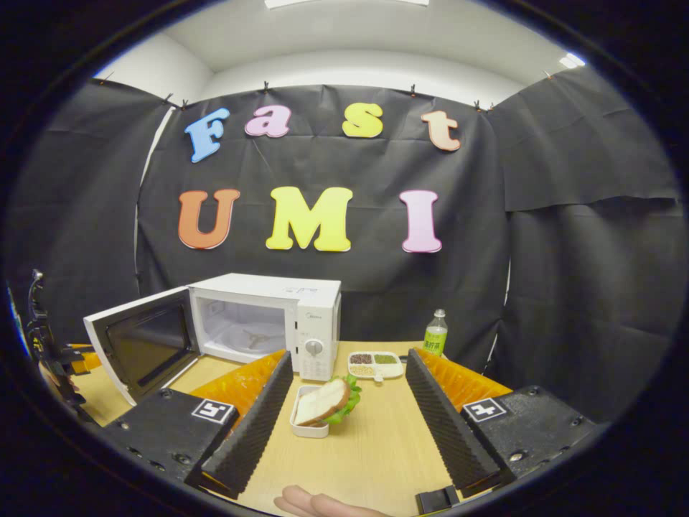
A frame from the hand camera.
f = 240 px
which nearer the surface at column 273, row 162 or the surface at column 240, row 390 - the surface at column 240, row 390
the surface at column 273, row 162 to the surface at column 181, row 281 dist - 73.8 centimeters
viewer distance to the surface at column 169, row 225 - 80.5 centimeters
